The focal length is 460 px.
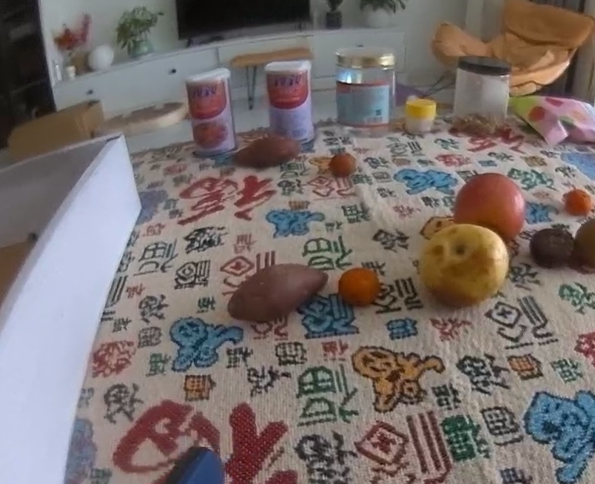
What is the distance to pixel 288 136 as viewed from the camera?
638 mm

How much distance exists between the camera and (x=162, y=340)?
13.56 inches

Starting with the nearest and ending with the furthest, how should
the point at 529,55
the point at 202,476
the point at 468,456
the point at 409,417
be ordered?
the point at 202,476 < the point at 468,456 < the point at 409,417 < the point at 529,55

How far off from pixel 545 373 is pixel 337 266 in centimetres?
19.6

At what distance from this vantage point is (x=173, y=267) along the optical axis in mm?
426

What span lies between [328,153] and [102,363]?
0.406m

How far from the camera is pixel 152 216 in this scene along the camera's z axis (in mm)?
522

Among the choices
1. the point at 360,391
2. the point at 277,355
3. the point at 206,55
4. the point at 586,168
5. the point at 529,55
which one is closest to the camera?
the point at 360,391

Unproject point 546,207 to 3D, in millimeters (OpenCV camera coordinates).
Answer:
(270, -46, 452)

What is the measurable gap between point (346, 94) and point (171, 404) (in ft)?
1.617

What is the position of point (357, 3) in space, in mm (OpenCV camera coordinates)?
(295, -1549, 2662)

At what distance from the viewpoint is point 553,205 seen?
0.456 meters

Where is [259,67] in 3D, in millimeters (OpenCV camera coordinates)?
(-276, -1069, 2687)

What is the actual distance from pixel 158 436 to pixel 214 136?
0.458m

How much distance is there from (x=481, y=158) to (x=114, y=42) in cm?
288.4

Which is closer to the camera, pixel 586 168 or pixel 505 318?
pixel 505 318

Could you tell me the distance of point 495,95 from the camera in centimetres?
62.0

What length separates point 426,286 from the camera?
33.2 cm

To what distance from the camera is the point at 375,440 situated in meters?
0.247

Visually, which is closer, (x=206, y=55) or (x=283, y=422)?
(x=283, y=422)

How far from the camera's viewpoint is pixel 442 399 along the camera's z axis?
0.862 ft

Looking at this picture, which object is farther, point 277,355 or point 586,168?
point 586,168

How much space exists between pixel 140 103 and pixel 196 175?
2.500m
